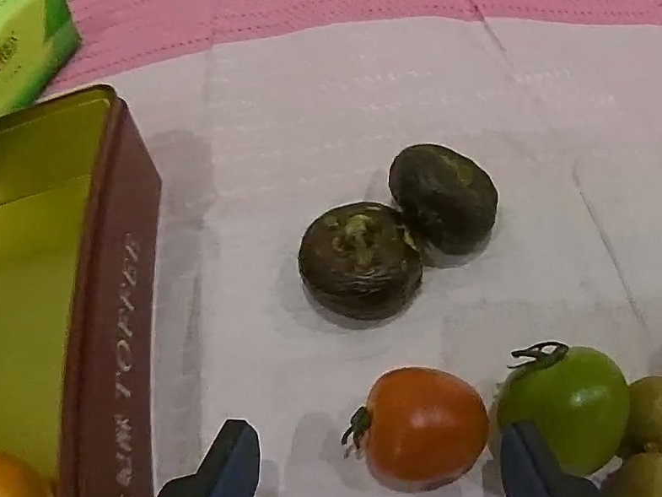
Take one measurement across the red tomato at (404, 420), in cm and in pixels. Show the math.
True size ≈ 3.4 cm
Endpoints: (367, 397), (473, 464)
Size in the image = √((473 - 367)² + (464 - 397)²) = 125 px
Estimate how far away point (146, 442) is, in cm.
14.6
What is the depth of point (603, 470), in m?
0.14
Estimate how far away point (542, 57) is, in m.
0.24
